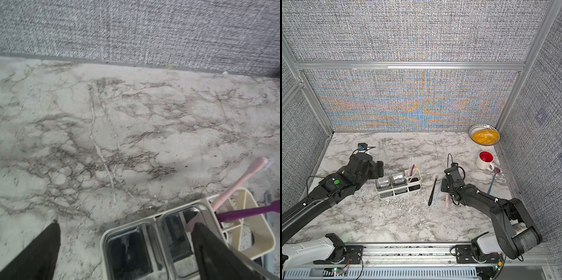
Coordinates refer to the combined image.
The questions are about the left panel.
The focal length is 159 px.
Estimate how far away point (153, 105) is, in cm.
43.3
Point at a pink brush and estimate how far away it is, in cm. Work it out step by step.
Pixel: (240, 182)
Edges: (211, 205), (267, 157)
Span in pixels = sqrt((267 - 211)^2 + (205 - 157)^2) = 74 px
True span ≈ 9.4 cm
Distance from the camera = focal length * true span / span in pixels = 159 * 9.4 / 74 = 20.2 cm
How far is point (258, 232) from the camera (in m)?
0.222
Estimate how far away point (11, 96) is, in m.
0.397
